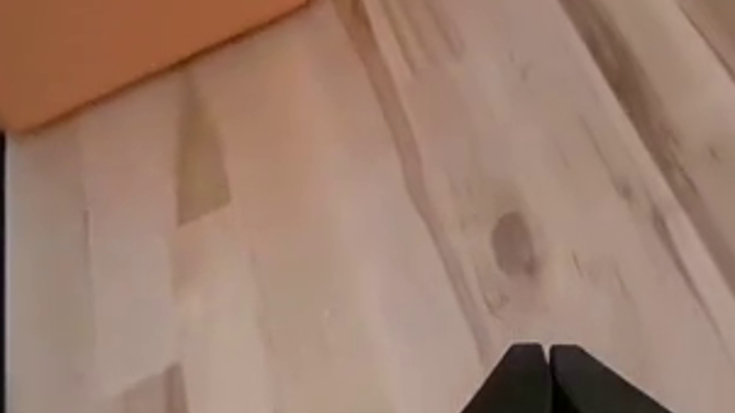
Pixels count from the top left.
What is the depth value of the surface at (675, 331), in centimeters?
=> Roughly 27.1 cm
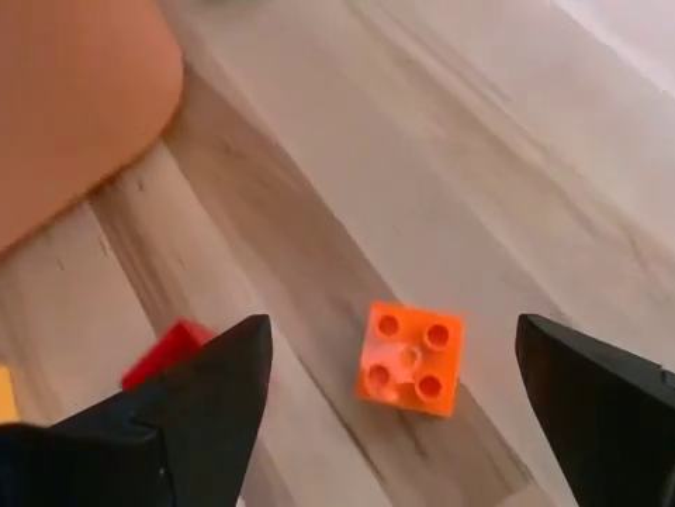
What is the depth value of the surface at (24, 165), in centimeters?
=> Roughly 18.6 cm
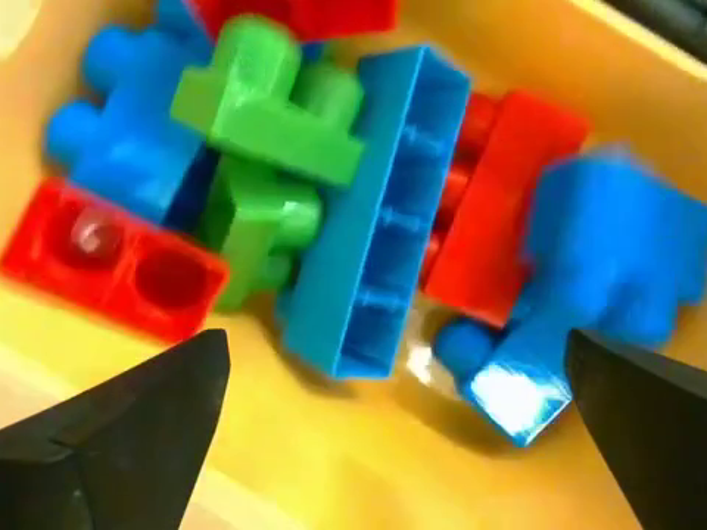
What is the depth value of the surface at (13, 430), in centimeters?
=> Roughly 6.3 cm
